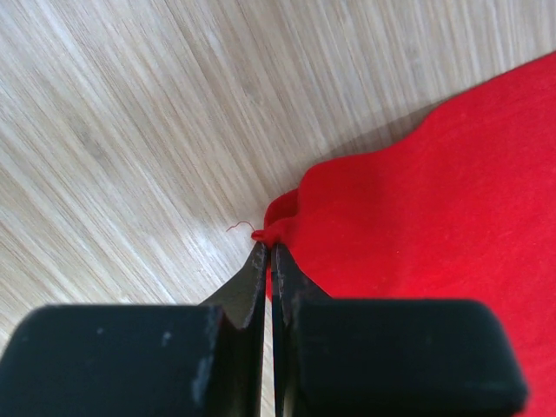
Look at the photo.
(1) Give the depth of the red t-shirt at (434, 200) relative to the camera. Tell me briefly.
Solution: Roughly 172 mm.
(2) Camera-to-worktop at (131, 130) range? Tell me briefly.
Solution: 140 mm.
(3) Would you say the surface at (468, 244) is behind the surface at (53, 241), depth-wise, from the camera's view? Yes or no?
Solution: yes
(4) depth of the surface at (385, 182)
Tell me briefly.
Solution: Roughly 165 mm from the viewpoint.
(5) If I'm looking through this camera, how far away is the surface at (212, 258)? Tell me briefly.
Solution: Close to 168 mm.
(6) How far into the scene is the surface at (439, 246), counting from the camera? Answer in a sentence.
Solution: It's about 182 mm away.
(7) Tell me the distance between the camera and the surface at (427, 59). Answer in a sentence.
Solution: The surface at (427, 59) sits about 146 mm away.
